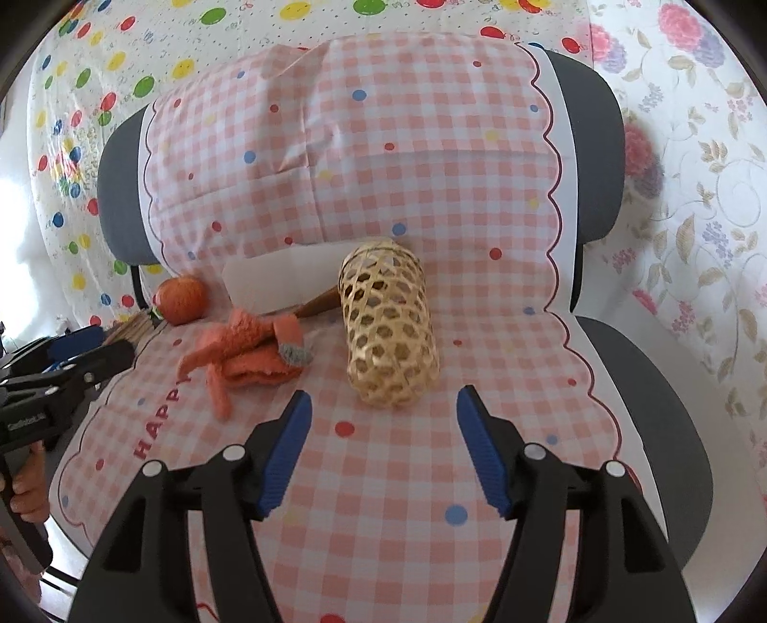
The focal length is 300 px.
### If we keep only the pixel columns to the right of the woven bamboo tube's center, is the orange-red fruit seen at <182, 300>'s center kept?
no

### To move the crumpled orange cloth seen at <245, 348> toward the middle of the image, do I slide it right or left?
right

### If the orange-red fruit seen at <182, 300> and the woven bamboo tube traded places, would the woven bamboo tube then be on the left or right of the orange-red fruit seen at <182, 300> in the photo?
left

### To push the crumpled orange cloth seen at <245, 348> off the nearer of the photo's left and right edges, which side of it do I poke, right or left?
right

